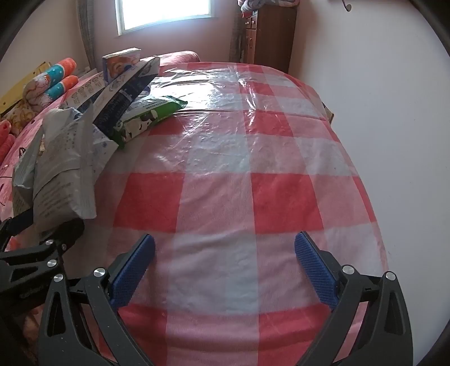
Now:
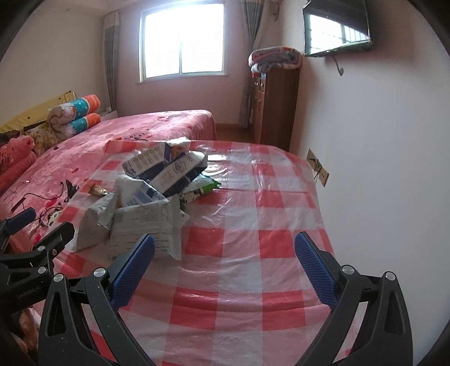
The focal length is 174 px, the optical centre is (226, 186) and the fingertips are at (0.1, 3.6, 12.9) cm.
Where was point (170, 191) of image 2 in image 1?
[104, 121]
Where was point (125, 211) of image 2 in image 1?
[41, 156]
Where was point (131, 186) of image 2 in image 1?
[58, 120]
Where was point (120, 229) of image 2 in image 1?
[35, 185]
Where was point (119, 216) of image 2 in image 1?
[36, 167]
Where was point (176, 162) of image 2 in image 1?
[116, 79]
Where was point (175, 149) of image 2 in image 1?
[115, 61]
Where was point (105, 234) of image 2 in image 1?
[28, 199]
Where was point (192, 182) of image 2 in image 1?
[137, 101]
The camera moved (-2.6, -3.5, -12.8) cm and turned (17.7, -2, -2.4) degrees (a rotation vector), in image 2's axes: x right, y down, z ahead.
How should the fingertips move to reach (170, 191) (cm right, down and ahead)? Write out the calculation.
Same point in image 1: (104, 121)
Lens distortion: too large to triangulate
Estimated depth ≈ 30.2 cm
Right of the camera ≈ -10.1 cm
Down from the camera ≈ 0.9 cm
Offset = (right, down, depth) − fingertips = (-10.1, 0.9, 30.2) − (0.1, 3.6, 12.9) = (-10.2, -2.7, 17.3) cm
Is that point where the fingertips would close? no
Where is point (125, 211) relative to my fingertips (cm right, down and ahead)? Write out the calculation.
Same point in image 1: (41, 156)
Lens distortion: too large to triangulate
Estimated depth ≈ 23.5 cm
Right of the camera ≈ -15.8 cm
Down from the camera ≈ 3.8 cm
Offset = (right, down, depth) − fingertips = (-15.8, 3.8, 23.5) − (0.1, 3.6, 12.9) = (-15.9, 0.2, 10.6) cm
Is that point where the fingertips would close? no
